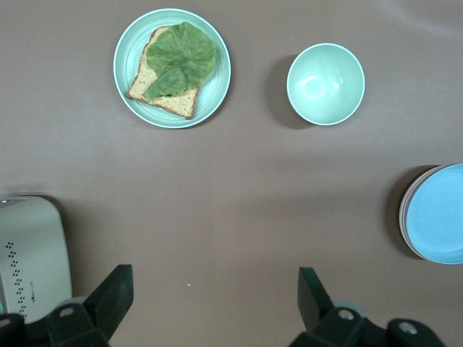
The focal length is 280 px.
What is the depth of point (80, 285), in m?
0.532
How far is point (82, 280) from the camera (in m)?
0.531
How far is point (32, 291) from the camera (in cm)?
41.0
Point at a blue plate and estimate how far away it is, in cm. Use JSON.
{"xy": [438, 215], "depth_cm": 54.9}
